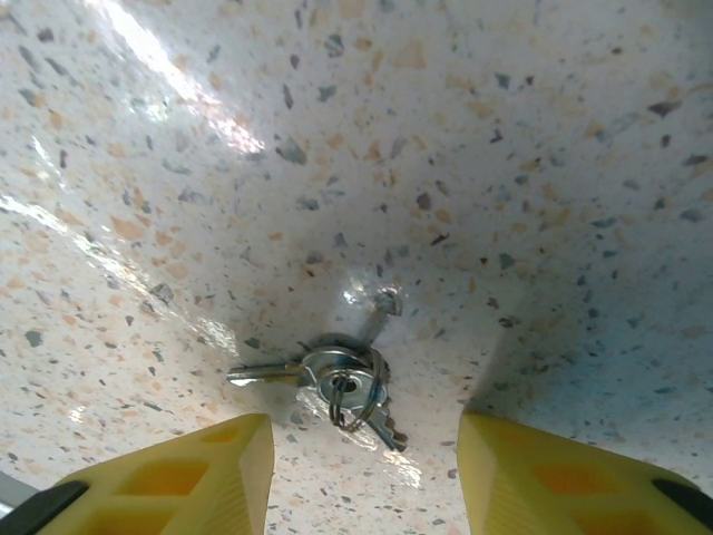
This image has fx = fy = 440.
Range to the key at (267, 375)? Use inches. Number only.

3.4

What distance is point (328, 293) from the camera at? Use inches. Number only.

3.0

How far back from the lens is point (50, 205)? Use inches. Number only.

2.8

If you measured from the camera, would point (553, 273) or point (396, 478) be closer?

point (553, 273)

Camera distance of point (75, 405)? Use inches. Number only.

4.1

Distance of point (88, 264) from the lens? Use inches. Number only.

3.1

Point (19, 458) is how far from the camera? Use inches. Number only.

4.7

